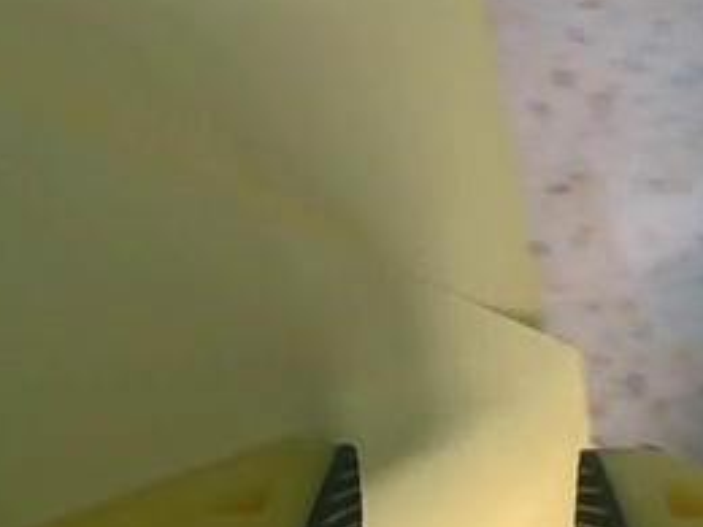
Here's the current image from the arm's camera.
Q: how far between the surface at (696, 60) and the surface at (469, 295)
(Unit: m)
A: 0.04 m
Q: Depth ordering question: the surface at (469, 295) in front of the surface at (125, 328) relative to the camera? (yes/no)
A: No
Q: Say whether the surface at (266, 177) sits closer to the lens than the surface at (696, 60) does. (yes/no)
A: Yes
